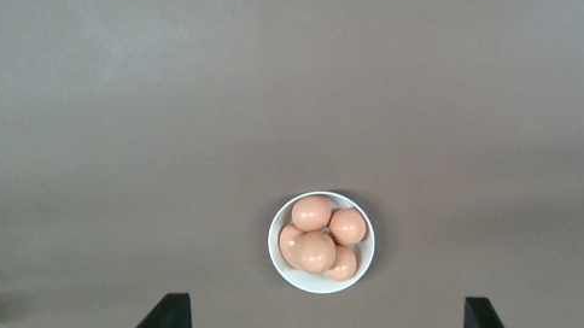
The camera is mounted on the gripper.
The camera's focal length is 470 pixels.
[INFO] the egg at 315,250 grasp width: 4.1 cm
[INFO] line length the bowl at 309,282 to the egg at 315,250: 6.8 cm
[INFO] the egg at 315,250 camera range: 48.7 cm
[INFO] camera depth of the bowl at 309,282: 53.3 cm
